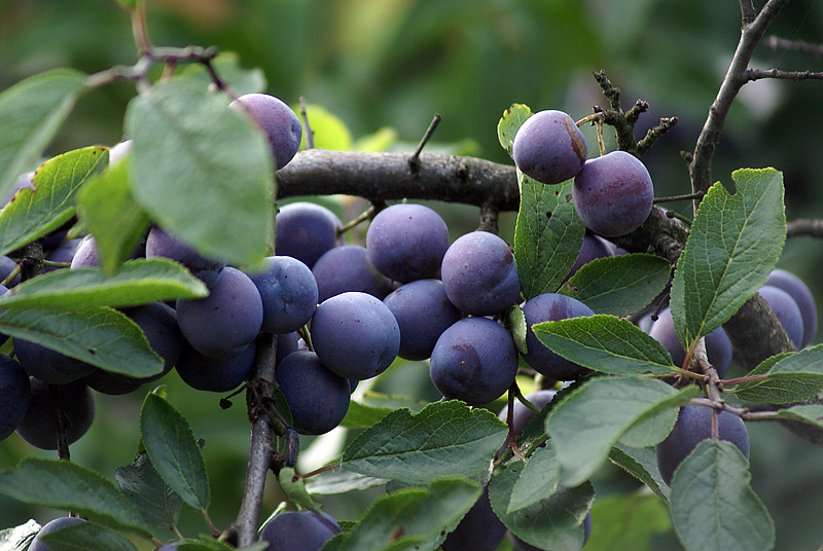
(1) how far away is the tree branch at (257,443) from the spot at (154,432)
Solution: Around 3 cm
(2) Length of the straight line joining the plum at (473,361) and the cluster of plums at (595,179)?
Solution: Around 6 cm
(3) What's the depth of the cluster of plums at (595,179) in this frame?
Solution: Around 34 cm
(4) How far does the spot at (352,324) sit from the dark blue plum at (695,434)?
Solution: Around 11 cm
(5) Where along the depth axis is the dark blue plum at (695,434), counting from the camera?
Solution: Around 35 cm
(6) Could you tell me how far apart the spot at (293,396) and the spot at (434,423) really are?
Solution: Around 4 cm
(7) Is the gap between the camera and the plum at (473,361) smaller than 20 cm? Write 1 for yes and 0 for no.
Solution: 0
